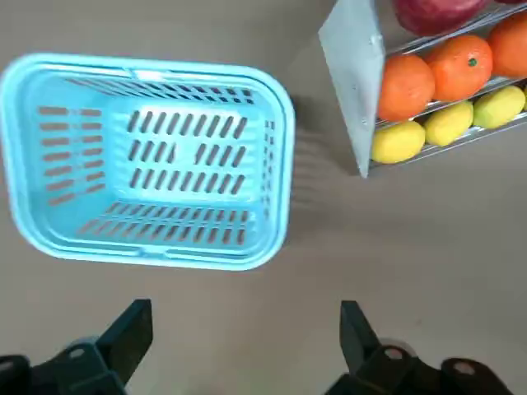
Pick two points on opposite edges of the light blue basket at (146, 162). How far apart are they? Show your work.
Real span ≈ 23.1 cm
Opposite edges: (137, 263), (151, 61)
Span in pixels = sqrt((151 - 137)^2 + (263 - 61)^2) = 202 px
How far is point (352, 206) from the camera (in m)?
0.550
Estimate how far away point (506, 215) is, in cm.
55.1
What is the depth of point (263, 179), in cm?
49.5
